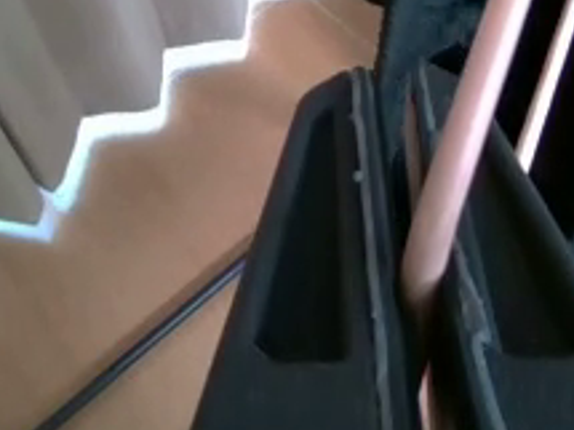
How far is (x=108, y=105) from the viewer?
1.285 m

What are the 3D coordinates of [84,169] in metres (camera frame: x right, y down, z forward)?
(-0.311, -0.072, 1.353)

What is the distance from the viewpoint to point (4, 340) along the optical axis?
4.086 ft

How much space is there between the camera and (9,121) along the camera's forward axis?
1.127m

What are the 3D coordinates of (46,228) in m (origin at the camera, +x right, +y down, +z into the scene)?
(-0.355, 0.017, 1.312)

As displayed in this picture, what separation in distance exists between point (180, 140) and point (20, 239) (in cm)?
28.0

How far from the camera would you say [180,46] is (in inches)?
51.48

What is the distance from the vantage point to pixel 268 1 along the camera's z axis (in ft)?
4.715

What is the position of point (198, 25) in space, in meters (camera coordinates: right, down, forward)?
(-0.128, -0.279, 1.263)

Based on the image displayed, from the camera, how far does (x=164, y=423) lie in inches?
46.81

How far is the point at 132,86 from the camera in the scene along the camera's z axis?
4.180 ft

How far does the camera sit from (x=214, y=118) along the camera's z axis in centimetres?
138.5

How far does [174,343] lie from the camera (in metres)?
1.234
